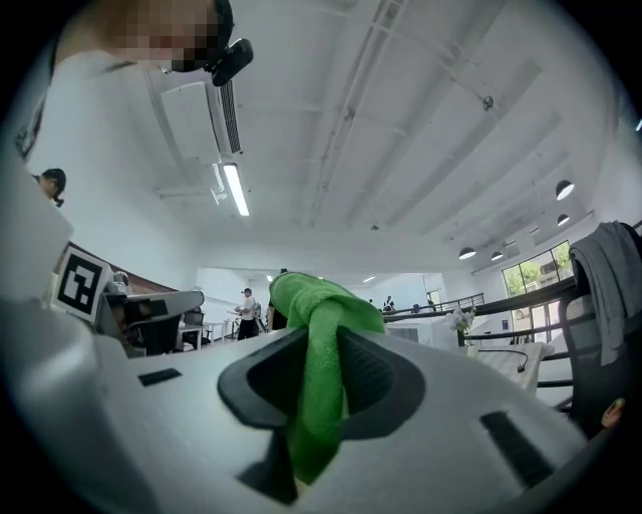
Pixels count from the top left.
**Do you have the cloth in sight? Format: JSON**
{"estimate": true}

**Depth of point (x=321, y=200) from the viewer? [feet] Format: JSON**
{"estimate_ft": 11}

